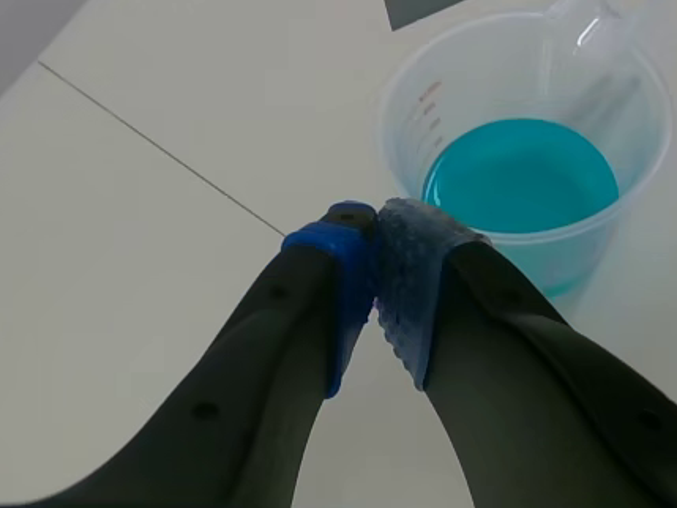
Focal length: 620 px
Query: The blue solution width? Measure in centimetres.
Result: ~7.7 centimetres
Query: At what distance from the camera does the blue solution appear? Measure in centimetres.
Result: ~27.1 centimetres
